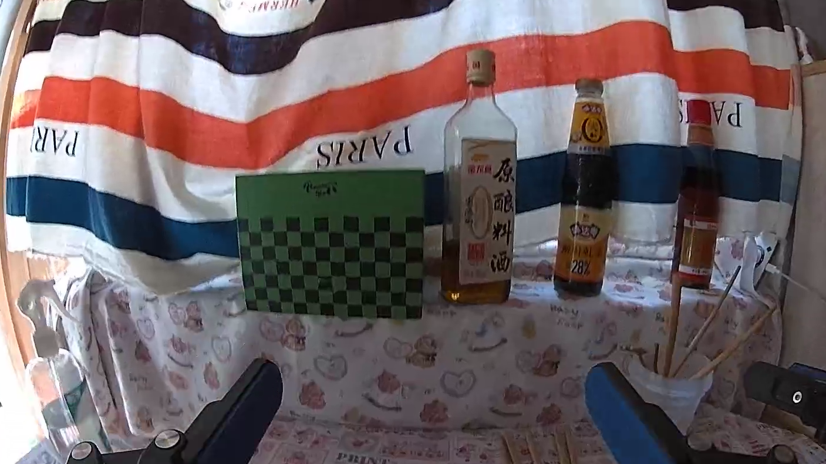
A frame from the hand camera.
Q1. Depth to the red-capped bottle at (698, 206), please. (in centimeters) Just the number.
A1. 36.9

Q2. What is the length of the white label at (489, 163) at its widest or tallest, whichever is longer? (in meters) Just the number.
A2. 0.137

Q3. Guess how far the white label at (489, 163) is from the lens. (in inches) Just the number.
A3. 12.8

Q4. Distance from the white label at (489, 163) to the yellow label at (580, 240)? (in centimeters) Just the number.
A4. 13.3

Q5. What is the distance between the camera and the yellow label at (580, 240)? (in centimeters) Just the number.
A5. 36.4

